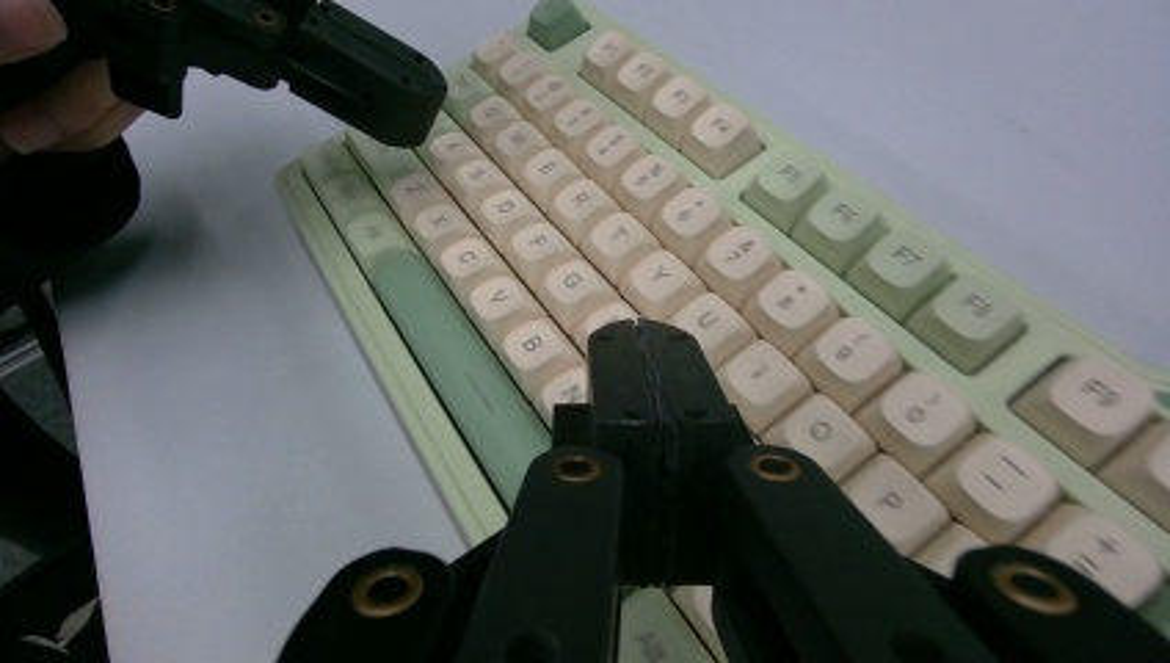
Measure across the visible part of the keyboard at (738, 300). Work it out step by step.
Real size ≈ 22.3 cm
Opposite edges: (307, 245), (1114, 348)
Size in the image = √((1114 − 307)² + (348 − 245)²) = 814 px
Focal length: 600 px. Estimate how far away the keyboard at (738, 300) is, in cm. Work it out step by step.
Distance = focal length × real size / size in the image = 600 × 22.3 / 814 = 16.4 cm
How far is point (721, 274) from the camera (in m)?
0.156
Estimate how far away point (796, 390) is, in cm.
13.7
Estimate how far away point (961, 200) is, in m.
0.199
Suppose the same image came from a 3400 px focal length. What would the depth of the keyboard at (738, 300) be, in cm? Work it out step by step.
Distance = focal length × real size / size in the image = 3400 × 22.3 / 814 = 93.1 cm
